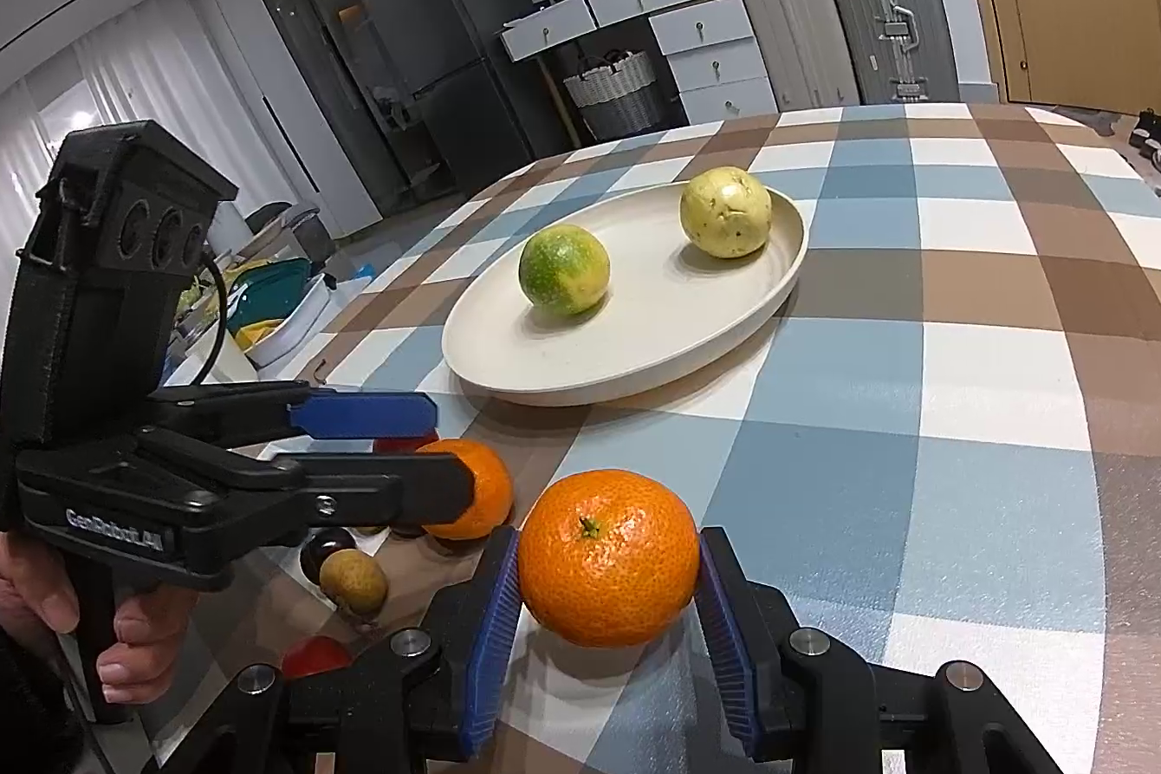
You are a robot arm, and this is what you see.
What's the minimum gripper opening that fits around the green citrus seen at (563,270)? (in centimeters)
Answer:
4.9 centimeters
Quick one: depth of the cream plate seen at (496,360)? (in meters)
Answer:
0.278 meters
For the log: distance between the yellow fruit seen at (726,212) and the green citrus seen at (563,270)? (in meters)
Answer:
0.084 meters
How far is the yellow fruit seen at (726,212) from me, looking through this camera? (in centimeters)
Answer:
23.8 centimeters
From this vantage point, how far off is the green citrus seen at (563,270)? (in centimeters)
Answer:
25.4 centimeters
